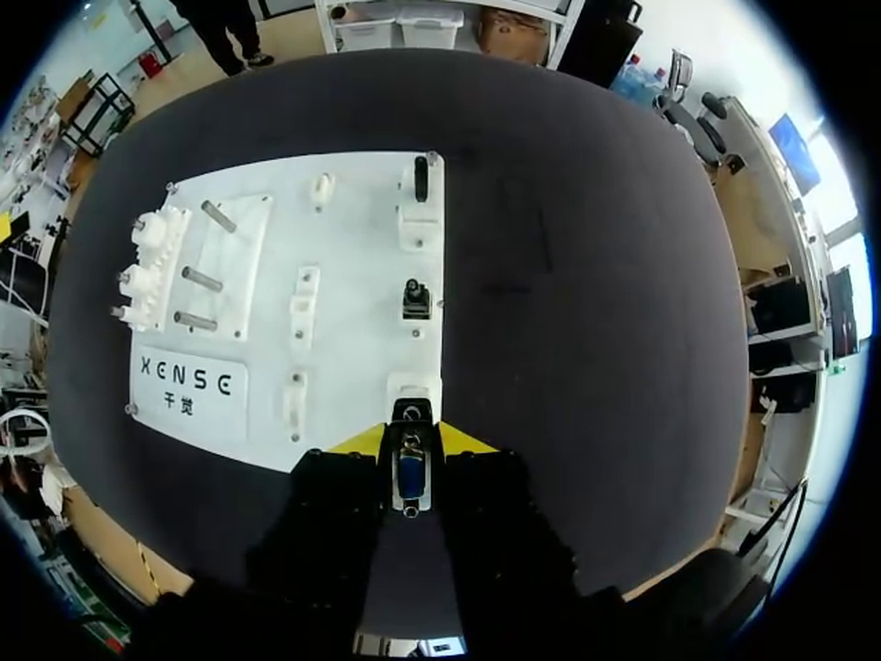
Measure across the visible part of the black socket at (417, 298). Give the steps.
True size ≈ 2.3 cm
Endpoints: (417, 280), (417, 318)
Size in the image = 318 - 280 = 38 px
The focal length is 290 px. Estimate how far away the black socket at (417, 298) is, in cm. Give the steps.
Distance = focal length * true size / size in the image = 290 * 2.3 / 38 = 17.6 cm
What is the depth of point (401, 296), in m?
0.193
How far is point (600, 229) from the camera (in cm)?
22.0
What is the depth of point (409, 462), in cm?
9.6
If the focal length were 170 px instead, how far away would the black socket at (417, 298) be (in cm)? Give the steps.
Distance = focal length * true size / size in the image = 170 * 2.3 / 38 = 10.3 cm
